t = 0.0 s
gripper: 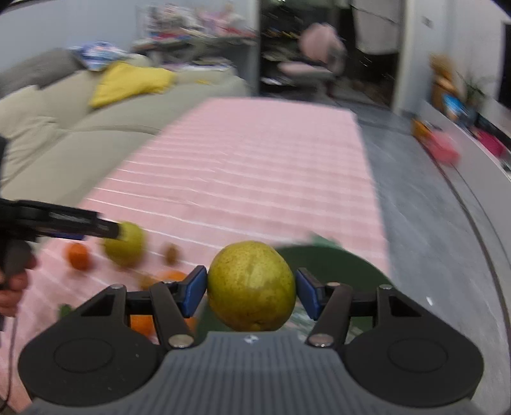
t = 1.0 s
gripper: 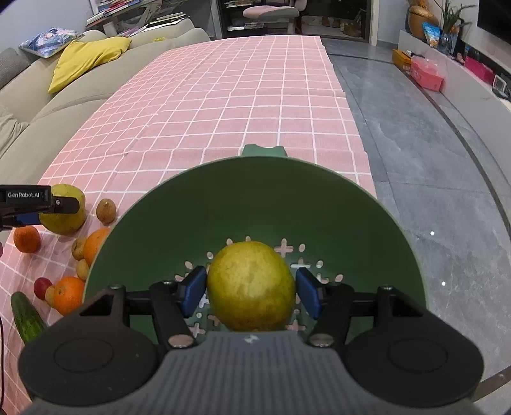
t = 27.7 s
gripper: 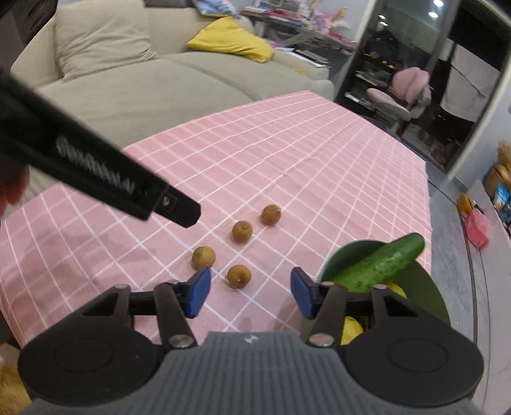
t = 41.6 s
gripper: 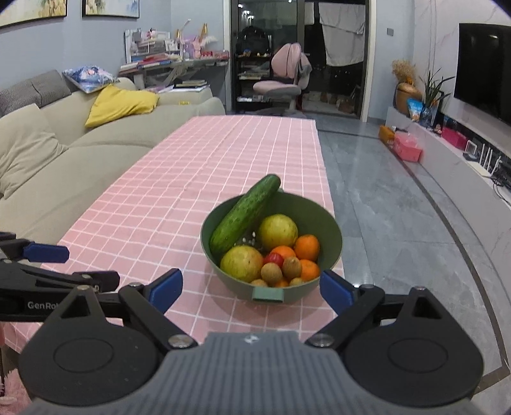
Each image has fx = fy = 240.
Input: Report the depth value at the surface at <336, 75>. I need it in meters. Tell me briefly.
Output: It's 3.048 meters away.
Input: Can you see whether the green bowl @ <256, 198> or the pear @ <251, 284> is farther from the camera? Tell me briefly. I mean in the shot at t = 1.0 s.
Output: It would be the green bowl.
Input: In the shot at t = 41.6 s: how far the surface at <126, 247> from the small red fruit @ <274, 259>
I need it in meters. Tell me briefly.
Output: Roughly 0.278 meters.
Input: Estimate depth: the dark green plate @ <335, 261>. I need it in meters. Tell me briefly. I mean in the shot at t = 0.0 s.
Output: I'd estimate 0.238 meters.
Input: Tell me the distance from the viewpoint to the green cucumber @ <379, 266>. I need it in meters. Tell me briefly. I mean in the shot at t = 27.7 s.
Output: Around 0.201 meters.
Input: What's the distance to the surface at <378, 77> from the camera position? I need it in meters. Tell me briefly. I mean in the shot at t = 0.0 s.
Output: I'd say 2.761 meters.
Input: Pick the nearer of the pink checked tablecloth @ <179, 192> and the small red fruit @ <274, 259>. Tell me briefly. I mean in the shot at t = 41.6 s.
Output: I'd say the small red fruit.
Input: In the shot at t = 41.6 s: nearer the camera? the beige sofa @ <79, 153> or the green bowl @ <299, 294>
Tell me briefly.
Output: The green bowl is the nearer one.
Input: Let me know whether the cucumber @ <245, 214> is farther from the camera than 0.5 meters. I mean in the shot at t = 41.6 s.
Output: no
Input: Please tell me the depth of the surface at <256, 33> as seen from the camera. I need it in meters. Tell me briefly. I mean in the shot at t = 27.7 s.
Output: Roughly 1.514 meters.
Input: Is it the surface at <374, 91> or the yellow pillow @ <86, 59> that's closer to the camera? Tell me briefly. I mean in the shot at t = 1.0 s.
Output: I'd say the yellow pillow @ <86, 59>.
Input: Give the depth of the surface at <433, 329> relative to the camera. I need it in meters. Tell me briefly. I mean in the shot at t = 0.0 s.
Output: Depth: 0.051 meters.
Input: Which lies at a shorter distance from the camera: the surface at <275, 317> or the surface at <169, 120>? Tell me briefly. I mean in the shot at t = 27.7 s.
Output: The surface at <275, 317> is nearer.
